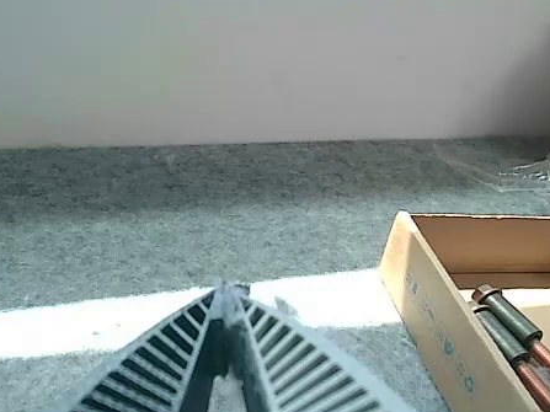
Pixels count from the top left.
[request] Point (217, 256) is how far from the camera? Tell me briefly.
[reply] From where the picture was taken, point (217, 256) is about 366 mm away.
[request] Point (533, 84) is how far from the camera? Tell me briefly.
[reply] From where the picture was taken, point (533, 84) is about 608 mm away.
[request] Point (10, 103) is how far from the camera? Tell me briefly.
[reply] From where the picture was taken, point (10, 103) is about 428 mm away.
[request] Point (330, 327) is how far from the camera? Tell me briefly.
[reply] From where the picture was taken, point (330, 327) is about 325 mm away.
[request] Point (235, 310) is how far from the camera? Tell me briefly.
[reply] From where the picture was taken, point (235, 310) is about 115 mm away.
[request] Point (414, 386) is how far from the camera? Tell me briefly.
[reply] From where the picture was taken, point (414, 386) is about 297 mm away.
